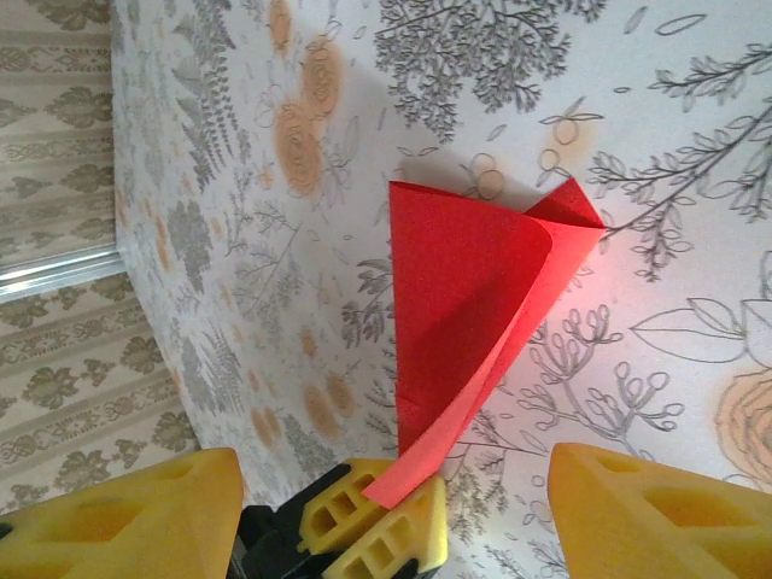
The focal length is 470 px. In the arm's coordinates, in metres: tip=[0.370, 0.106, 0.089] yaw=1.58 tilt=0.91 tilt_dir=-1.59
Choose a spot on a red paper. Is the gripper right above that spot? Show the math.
Red paper: at (480, 268)
Where the gripper would land: (601, 341)
Offset right in the picture ≈ -0.043 m
Offset up in the picture ≈ 0.011 m
Picture right, in the arm's axes = (cos(yaw), sin(yaw)) = (cos(1.58), sin(1.58)) = (-0.009, 1.000)
Picture up, in the arm's axes = (-sin(yaw), cos(yaw)) = (-1.000, -0.009)
Move = offset right × picture right + offset up × picture up = -0.043 × (-0.009, 1.000) + 0.011 × (-1.000, -0.009) = (-0.011, -0.043) m
Goal = tip + move = (0.370, 0.106) + (-0.011, -0.043) = (0.359, 0.063) m
Length of the move = √((-0.011)² + (-0.043)²) = 0.044 m
Lined up (within 0.02 m)? 0.044 ≥ 0.02, so no
